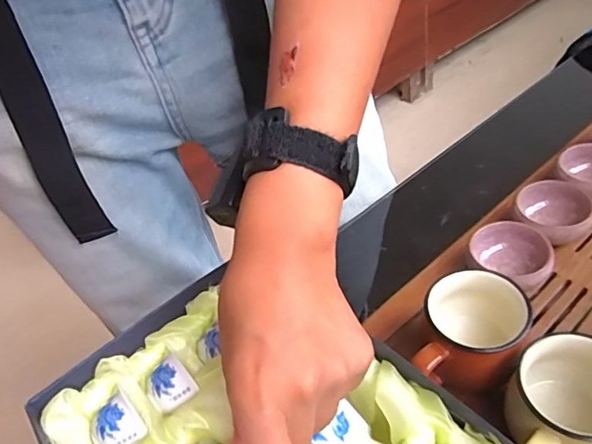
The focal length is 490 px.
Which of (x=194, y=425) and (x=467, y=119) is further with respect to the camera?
(x=467, y=119)

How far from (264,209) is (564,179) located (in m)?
0.315

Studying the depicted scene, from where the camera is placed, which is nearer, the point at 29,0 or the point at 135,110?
the point at 29,0

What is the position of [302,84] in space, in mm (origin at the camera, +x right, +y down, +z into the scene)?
(5, -71, 267)

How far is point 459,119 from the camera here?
6.098ft

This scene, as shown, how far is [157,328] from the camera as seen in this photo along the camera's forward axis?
347 millimetres

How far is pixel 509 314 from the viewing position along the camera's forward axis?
35.2 cm

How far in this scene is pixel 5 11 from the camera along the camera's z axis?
0.335 metres

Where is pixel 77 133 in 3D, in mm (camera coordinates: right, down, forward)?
(-159, -62, 384)

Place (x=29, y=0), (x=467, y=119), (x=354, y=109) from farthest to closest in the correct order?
(x=467, y=119) → (x=29, y=0) → (x=354, y=109)

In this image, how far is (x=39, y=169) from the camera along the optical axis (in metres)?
0.386

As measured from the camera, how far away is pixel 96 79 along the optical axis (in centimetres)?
38.0

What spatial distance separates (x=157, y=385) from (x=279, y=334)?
12.7 cm

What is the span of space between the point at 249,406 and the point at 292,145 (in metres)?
0.129

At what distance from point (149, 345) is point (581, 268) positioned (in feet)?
1.148

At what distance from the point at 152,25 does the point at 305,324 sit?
0.869ft

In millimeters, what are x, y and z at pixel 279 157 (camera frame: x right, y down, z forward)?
(-7, -32, 257)

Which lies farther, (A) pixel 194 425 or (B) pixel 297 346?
(A) pixel 194 425

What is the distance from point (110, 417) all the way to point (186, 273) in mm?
203

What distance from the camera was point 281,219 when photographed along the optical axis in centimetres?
25.4

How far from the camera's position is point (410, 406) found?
265 mm

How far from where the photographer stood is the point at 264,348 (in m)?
0.221

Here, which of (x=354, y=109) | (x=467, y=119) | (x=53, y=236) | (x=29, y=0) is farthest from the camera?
(x=467, y=119)
